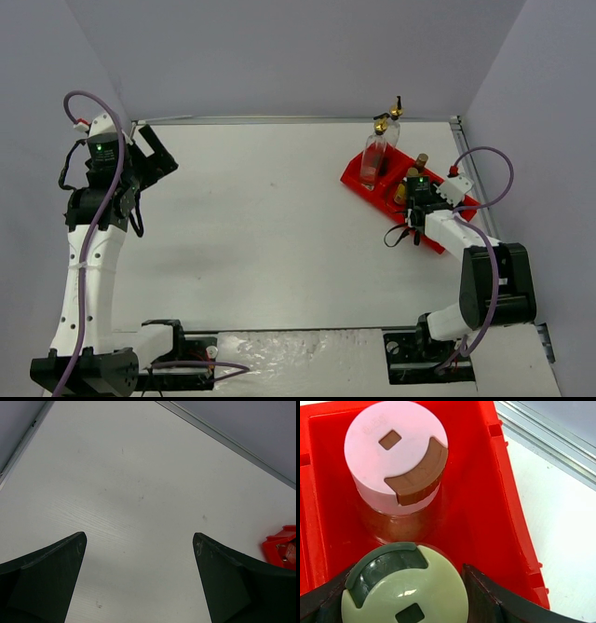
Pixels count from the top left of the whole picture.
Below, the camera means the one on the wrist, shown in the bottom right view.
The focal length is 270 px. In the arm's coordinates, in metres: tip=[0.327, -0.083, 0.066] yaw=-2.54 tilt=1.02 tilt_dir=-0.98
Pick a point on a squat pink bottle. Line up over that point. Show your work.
Squat pink bottle: pixel (394, 453)
Spot straight below the gripper: (411, 569)
Gap right in the image ≈ -0.008 m
Gap up in the image ≈ 0.048 m
Image right, in the arm's axes = (cos(yaw), sin(yaw)) = (cos(-2.54), sin(-2.54)) = (-0.824, -0.566)
Image up, in the arm's axes = (-sin(yaw), cos(yaw)) = (0.566, -0.824)
Move = gap right * image right + gap up * image up = -0.008 * (-0.824, -0.566) + 0.048 * (0.566, -0.824) = (0.034, -0.035) m
Goal = tip + move = (0.327, -0.083) + (0.034, -0.035) = (0.361, -0.118) m
Distance to move = sqrt(0.034^2 + (-0.035)^2) = 0.049 m
Lined up before moving (within 0.02 m)? 0.049 >= 0.02, so no
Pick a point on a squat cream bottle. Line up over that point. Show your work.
Squat cream bottle: pixel (408, 608)
Spot straight below the gripper: (411, 569)
Gap right in the image ≈ -0.002 m
Gap up in the image ≈ -0.015 m
Image right, in the arm's axes = (cos(yaw), sin(yaw)) = (cos(-2.54), sin(-2.54)) = (-0.824, -0.566)
Image up, in the arm's axes = (-sin(yaw), cos(yaw)) = (0.566, -0.824)
Move = gap right * image right + gap up * image up = -0.002 * (-0.824, -0.566) + (-0.015) * (0.566, -0.824) = (-0.007, 0.013) m
Goal = tip + move = (0.327, -0.083) + (-0.007, 0.013) = (0.320, -0.070) m
Distance to move = sqrt((-0.007)^2 + 0.013^2) = 0.015 m
Lined up before moving (within 0.02 m)? 0.015 < 0.02, so yes
